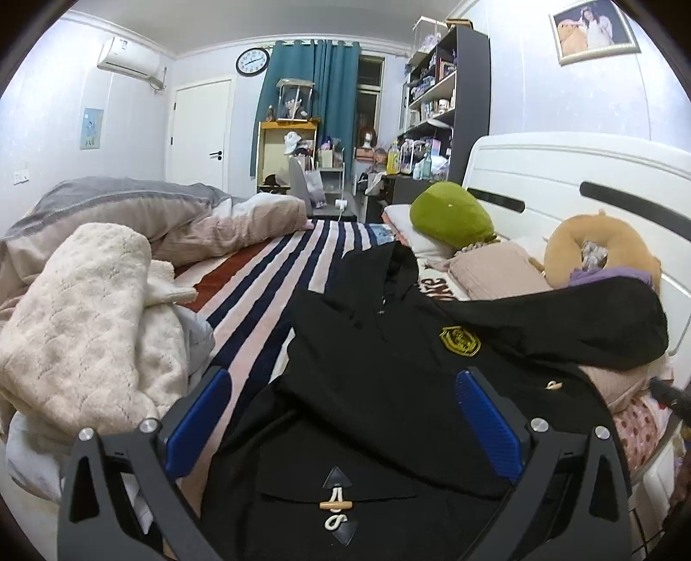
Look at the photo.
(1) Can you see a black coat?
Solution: yes
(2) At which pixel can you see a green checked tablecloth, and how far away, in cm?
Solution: not in view
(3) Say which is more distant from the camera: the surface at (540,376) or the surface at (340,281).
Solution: surface at (340,281)
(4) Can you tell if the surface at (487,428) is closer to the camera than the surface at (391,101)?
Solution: yes
